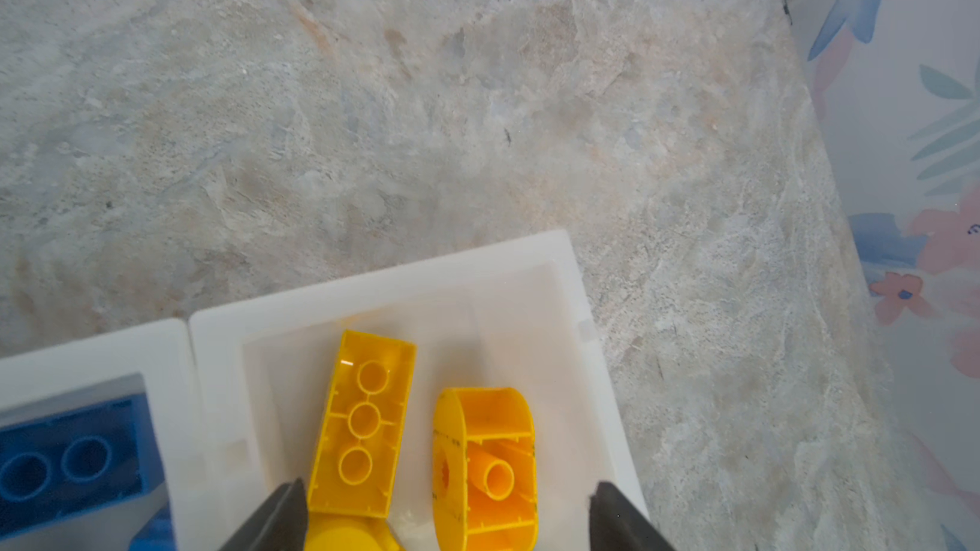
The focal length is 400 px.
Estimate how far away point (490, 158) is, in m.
0.233
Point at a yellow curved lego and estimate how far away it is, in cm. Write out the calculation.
Location: (482, 420)
Edges: (432, 478), (535, 474)
Apparent span = √((535 - 432)² + (478 - 474)²) = 103 px
Real span ≈ 4.4 cm
Distance = focal length · real span / apparent span = 400 · 4.4 / 103 = 17.1 cm
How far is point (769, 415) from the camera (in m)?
0.270
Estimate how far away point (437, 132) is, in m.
0.224
